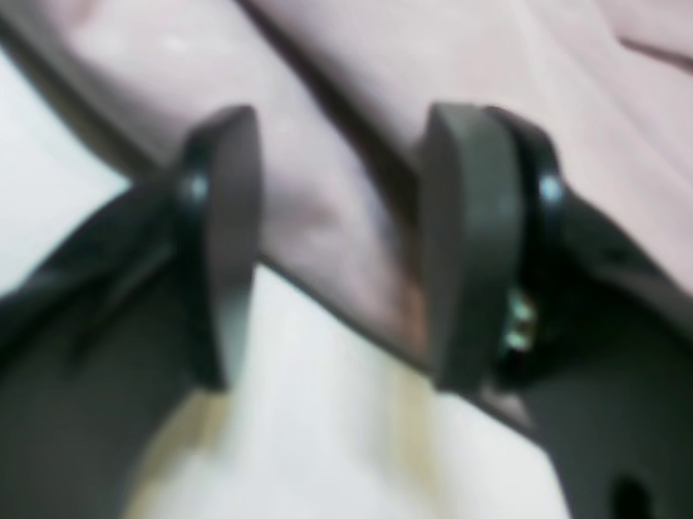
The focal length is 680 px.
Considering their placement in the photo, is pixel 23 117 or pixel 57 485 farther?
pixel 23 117

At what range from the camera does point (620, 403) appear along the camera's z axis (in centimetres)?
7.8

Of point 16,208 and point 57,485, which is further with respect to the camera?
point 16,208

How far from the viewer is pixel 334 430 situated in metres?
0.13

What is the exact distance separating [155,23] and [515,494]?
11.8cm

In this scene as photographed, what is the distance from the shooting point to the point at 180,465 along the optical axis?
12.3cm

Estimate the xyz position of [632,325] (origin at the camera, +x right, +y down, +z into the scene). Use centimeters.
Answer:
(3.1, 0.7, 7.4)

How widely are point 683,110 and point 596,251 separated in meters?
0.12

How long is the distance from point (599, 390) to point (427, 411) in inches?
2.45

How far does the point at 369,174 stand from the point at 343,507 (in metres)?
0.06

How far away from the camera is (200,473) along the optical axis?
12.4 centimetres

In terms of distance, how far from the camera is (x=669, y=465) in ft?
0.23

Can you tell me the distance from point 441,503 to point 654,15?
0.14 m

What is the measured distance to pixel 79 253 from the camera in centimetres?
8.2

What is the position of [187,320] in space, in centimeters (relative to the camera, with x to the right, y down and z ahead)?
(-2.1, 0.8, 9.4)

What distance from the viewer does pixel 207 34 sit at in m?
0.12

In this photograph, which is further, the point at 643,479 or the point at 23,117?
the point at 23,117

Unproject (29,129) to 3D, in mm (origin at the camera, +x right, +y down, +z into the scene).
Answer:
(-55, -23, 118)

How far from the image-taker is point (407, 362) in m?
0.14

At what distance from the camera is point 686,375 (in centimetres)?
6.6
